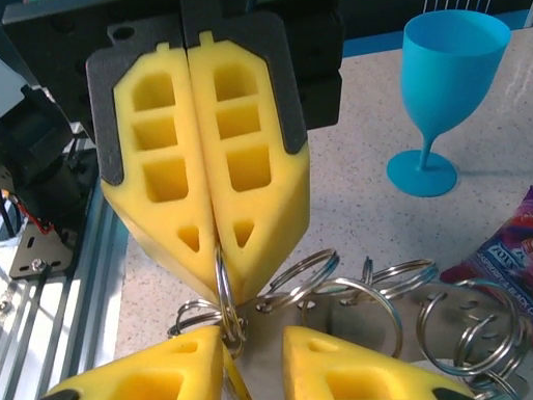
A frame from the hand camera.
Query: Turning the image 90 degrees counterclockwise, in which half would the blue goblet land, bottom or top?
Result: top
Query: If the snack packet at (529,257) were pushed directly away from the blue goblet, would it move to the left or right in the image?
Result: right
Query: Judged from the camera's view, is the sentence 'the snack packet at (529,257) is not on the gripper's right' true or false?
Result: false
